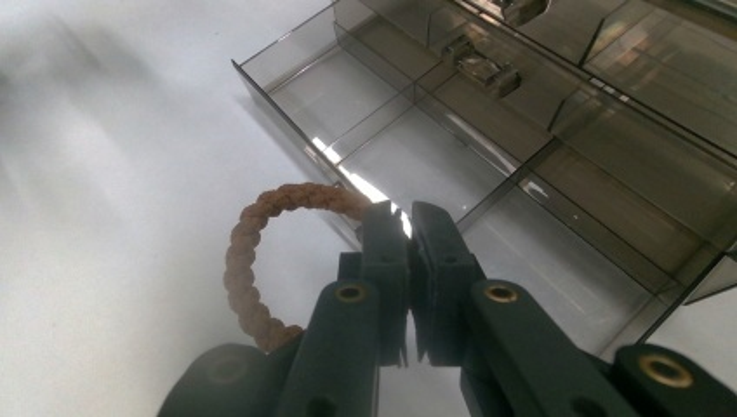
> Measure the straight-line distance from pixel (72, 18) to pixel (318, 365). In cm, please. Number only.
37.8
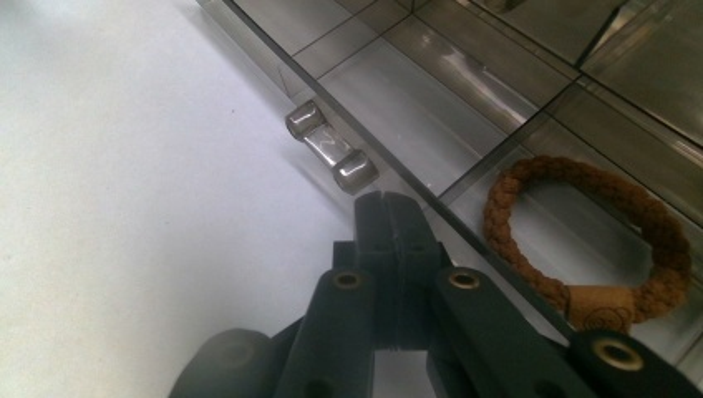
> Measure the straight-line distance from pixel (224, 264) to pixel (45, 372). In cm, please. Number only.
6.3
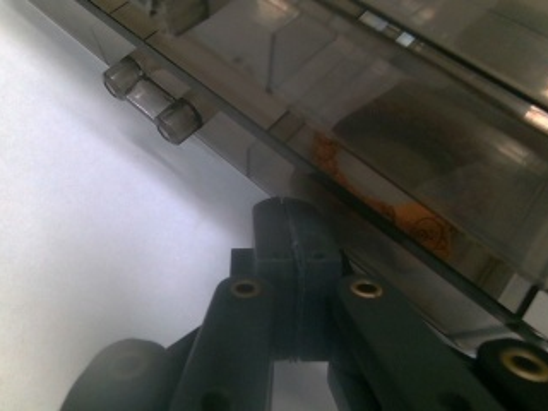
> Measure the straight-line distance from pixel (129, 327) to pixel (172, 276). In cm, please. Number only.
1.8
